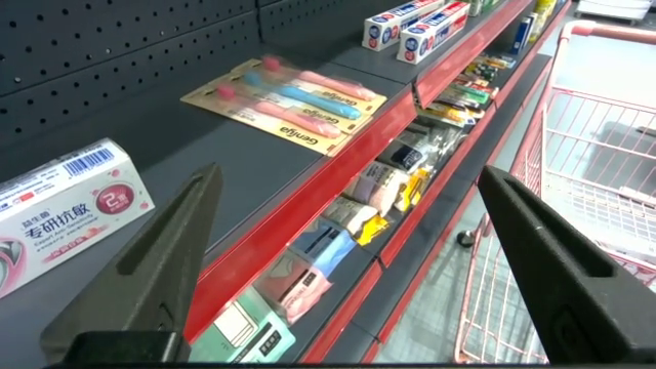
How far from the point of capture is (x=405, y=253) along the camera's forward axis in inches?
48.15

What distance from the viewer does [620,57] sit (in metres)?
2.87

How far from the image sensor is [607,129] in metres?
2.03

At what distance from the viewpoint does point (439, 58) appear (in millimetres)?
531

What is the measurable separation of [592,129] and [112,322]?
262.4 centimetres

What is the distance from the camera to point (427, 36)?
51.0 centimetres

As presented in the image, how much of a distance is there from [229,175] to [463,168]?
1408mm

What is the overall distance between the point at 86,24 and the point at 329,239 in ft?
1.80

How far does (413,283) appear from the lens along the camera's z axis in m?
1.14

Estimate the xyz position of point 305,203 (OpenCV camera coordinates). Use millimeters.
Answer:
(-20, 14, 330)

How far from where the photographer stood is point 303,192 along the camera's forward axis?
324 millimetres

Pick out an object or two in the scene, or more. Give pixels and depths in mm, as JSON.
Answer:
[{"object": "white toothpaste box", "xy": [62, 210], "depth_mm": 251}]

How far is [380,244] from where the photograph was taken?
79.2 cm

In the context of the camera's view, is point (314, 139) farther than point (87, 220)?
Yes

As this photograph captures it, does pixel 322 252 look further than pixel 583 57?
No

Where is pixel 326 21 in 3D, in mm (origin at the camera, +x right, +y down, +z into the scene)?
(1, -349, 695)

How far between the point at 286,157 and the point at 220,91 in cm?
17.7

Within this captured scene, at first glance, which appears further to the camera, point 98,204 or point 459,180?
point 459,180
